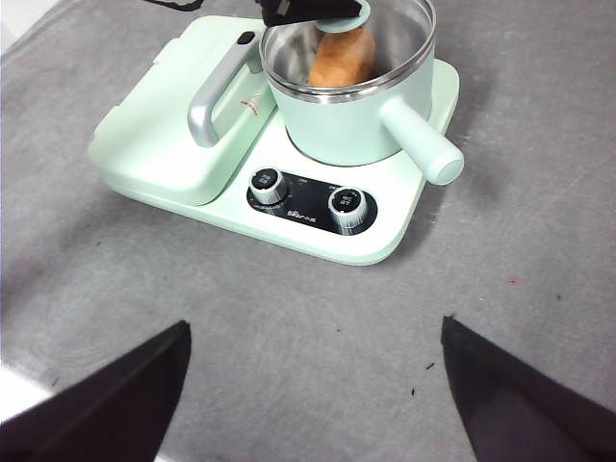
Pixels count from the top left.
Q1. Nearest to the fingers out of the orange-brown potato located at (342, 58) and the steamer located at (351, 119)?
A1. The steamer

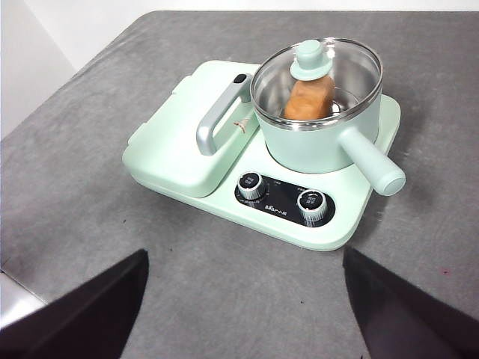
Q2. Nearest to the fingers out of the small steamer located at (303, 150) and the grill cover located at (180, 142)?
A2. The small steamer

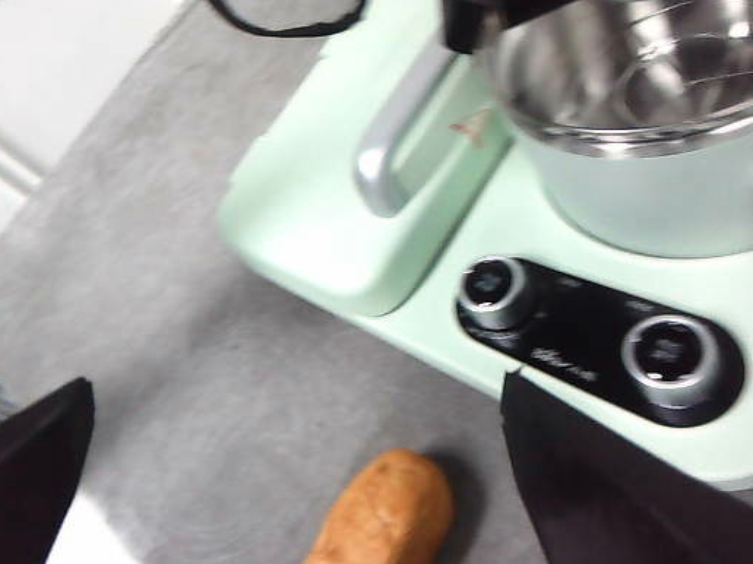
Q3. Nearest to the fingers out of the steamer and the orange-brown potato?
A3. The orange-brown potato

